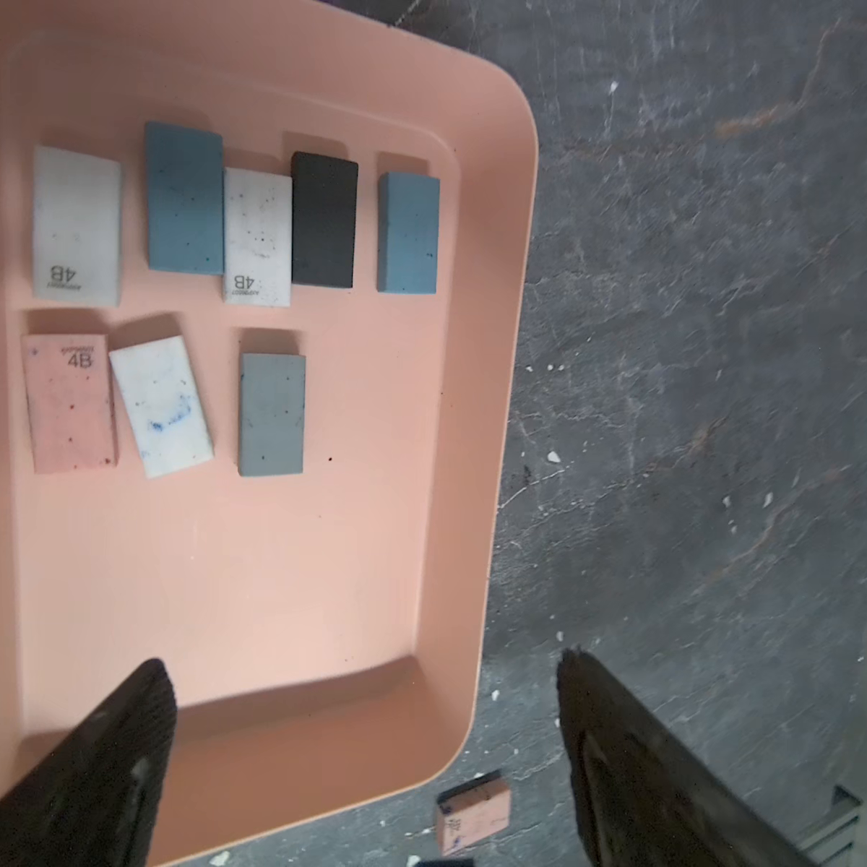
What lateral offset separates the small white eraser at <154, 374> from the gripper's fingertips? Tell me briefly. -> Maybe 7.5 cm to the left.
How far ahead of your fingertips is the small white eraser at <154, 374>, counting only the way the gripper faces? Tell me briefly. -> Around 9.6 cm forward.
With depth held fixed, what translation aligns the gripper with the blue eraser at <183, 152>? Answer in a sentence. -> Shift it 6.1 cm to the left and 8.8 cm up.
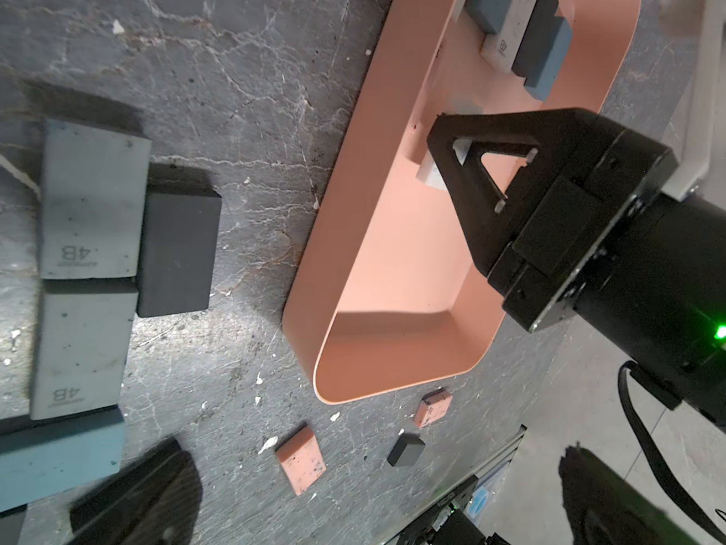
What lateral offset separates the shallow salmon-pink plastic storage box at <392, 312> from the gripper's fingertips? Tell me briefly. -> Maybe 0.7 cm to the right.
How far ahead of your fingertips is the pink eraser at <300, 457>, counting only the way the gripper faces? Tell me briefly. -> Around 9.5 cm forward.
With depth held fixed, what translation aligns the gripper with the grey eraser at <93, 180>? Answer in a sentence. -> Shift it 8.4 cm to the left and 6.0 cm up.
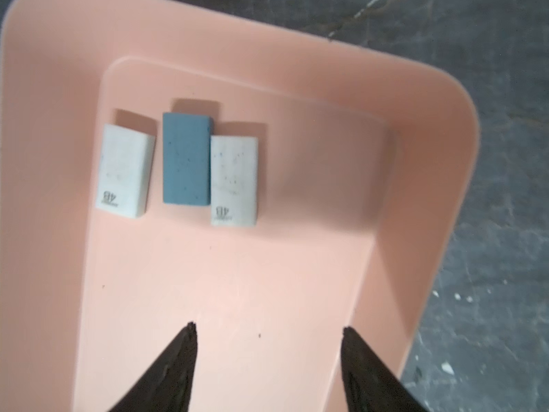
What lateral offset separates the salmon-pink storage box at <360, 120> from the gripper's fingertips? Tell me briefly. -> Maybe 4.7 cm to the right.
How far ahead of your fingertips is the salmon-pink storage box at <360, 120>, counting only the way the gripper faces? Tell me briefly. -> Around 7.1 cm forward.
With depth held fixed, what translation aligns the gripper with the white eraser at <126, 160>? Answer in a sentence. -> Shift it 7.9 cm to the left and 5.2 cm up.
